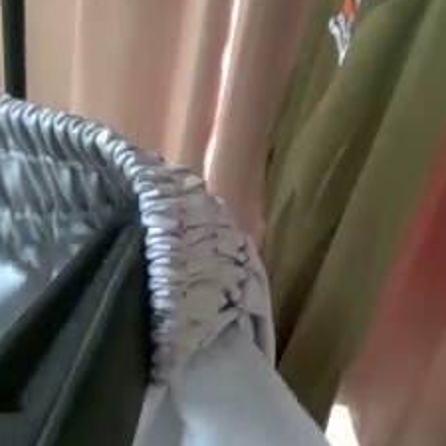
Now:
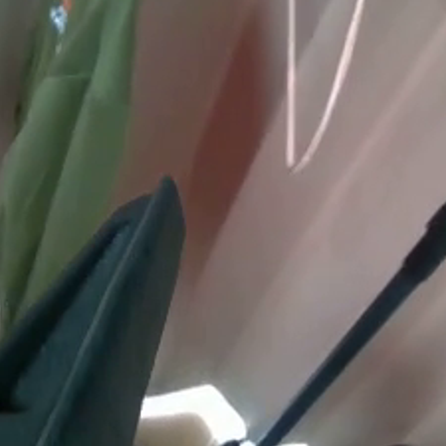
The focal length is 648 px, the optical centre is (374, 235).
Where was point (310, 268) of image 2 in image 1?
out of view
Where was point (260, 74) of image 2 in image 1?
out of view
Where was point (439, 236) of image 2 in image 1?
out of view
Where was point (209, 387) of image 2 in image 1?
out of view
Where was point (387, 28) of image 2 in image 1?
out of view
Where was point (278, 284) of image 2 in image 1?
out of view
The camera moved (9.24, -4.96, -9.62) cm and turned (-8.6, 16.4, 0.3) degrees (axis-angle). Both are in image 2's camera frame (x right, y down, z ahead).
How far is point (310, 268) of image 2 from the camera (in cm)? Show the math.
Match in image 1: out of view, so can't triangulate
Depth ≈ 90.2 cm
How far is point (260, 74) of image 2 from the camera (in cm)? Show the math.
Match in image 1: out of view, so can't triangulate
Depth ≈ 70.6 cm
